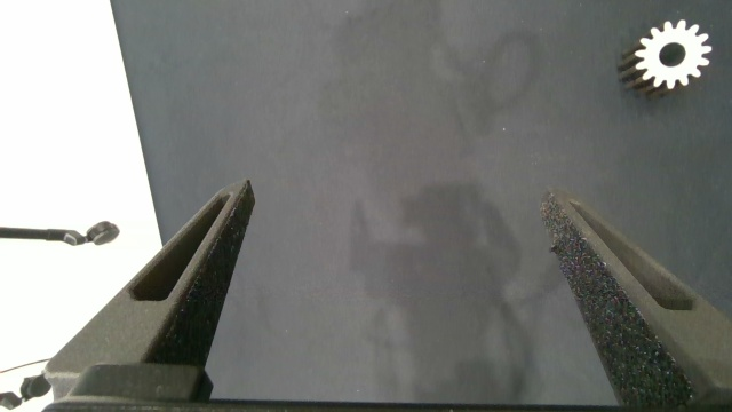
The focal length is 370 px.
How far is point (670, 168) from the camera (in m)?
0.266
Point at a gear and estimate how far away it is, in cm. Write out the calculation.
Location: (665, 58)
Opposite edges: (647, 38), (688, 82)
Apparent size = √((688 - 647)² + (82 - 38)²) = 60 px
Actual size ≈ 3.9 cm
Distance from the camera = focal length · actual size / apparent size = 370 · 3.9 / 60 = 24.1 cm
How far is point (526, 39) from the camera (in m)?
0.277
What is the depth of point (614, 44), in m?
0.266
